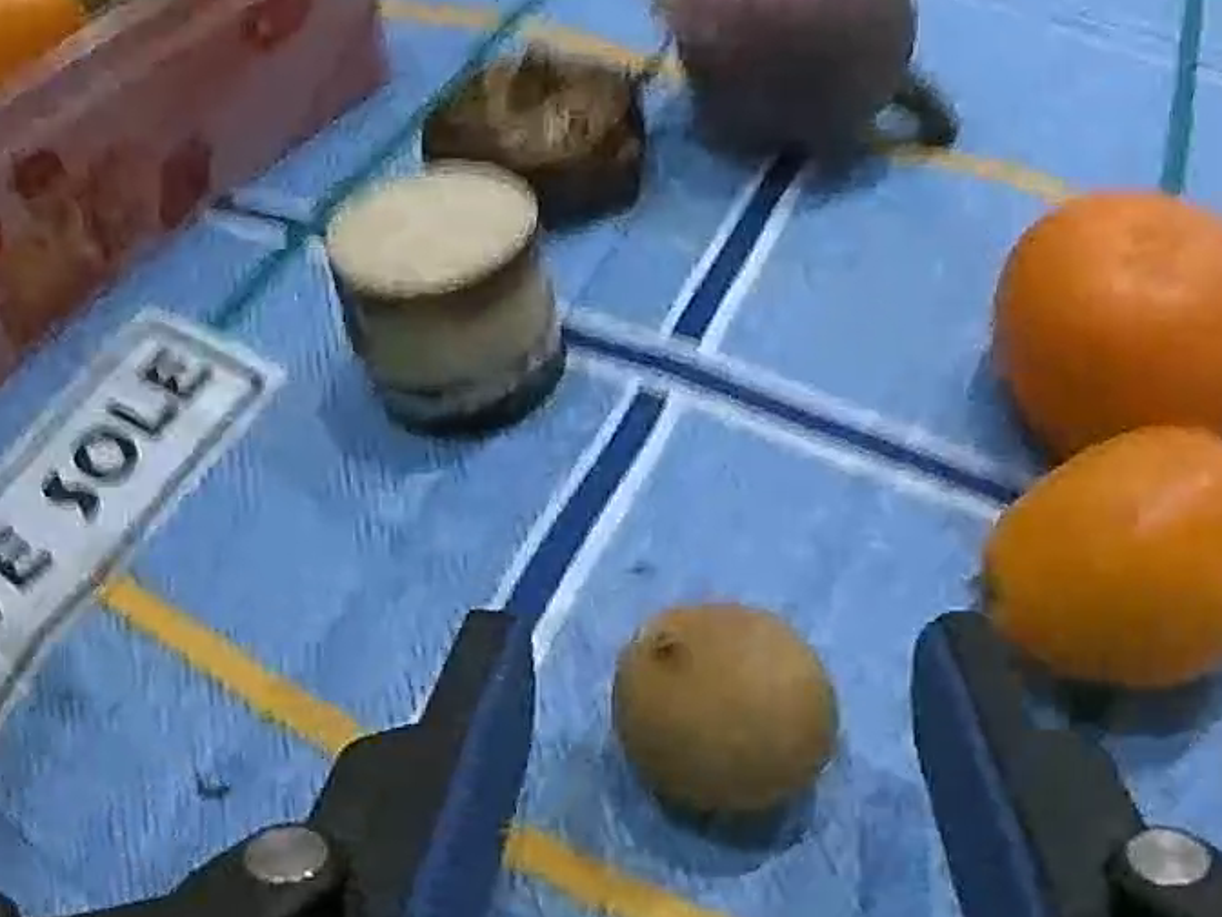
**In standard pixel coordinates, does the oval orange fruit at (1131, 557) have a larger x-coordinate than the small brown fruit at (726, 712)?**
yes

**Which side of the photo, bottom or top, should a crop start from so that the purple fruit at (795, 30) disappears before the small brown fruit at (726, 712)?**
top

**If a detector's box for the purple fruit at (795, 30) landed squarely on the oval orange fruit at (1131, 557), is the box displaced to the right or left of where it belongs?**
right

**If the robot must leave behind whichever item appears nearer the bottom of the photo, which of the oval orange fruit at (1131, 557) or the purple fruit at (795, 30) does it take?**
the purple fruit

